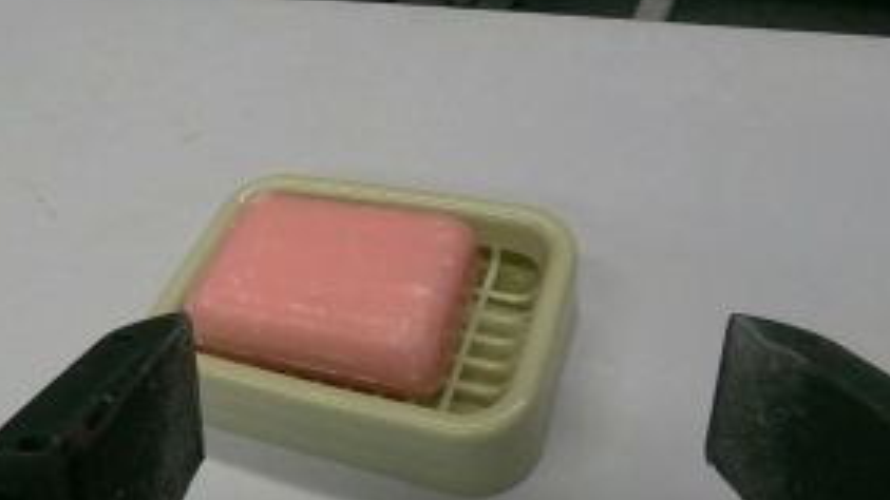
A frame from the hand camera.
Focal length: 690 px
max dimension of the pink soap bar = 8 cm.
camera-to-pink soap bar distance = 19 cm.
